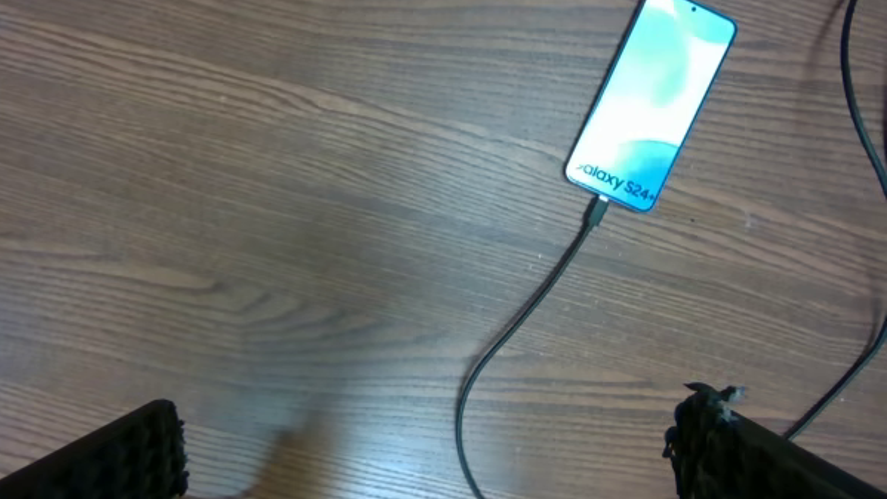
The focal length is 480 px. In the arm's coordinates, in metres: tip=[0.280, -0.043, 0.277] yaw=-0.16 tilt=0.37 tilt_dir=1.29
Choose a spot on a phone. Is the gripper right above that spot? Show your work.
Phone: pixel (681, 34)
Spot straight below the gripper: (395, 268)
Gap right in the image ≈ 0.213 m
Gap up in the image ≈ 0.180 m
Image right, in the arm's axes = (cos(yaw), sin(yaw)) = (cos(-0.16), sin(-0.16)) = (0.987, -0.159)
Image up, in the arm's axes = (-sin(yaw), cos(yaw)) = (0.159, 0.987)
Move = gap right * image right + gap up * image up = 0.213 * (0.987, -0.159) + 0.180 * (0.159, 0.987) = (0.239, 0.144) m
New position = tip + move = (0.280, -0.043) + (0.239, 0.144) = (0.519, 0.101) m
Length of the move = sqrt(0.239^2 + 0.144^2) = 0.279 m
Lined up (within 0.02 m)? 0.279 >= 0.02, so no
